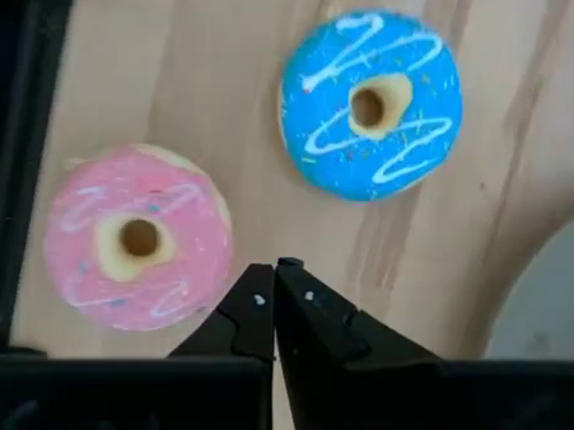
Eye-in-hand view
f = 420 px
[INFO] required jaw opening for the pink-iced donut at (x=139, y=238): 7.7 centimetres
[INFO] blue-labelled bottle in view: No
